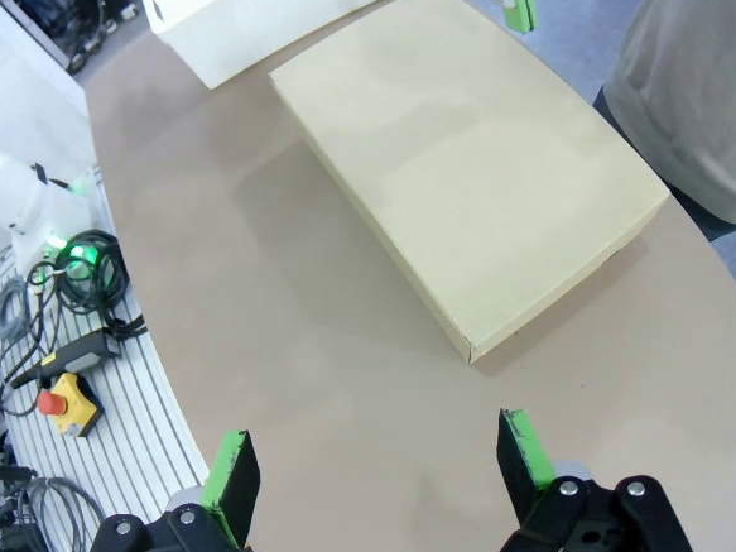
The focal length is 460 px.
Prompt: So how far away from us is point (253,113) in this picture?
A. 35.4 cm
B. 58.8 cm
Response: B

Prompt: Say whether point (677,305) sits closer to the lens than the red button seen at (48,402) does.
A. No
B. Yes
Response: B

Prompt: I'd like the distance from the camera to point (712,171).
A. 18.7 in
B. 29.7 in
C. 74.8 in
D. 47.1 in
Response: A

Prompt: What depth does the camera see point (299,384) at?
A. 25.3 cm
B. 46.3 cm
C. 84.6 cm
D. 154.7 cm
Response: B

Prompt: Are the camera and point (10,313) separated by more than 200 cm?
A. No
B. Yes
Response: A

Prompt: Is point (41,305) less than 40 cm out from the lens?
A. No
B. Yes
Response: A

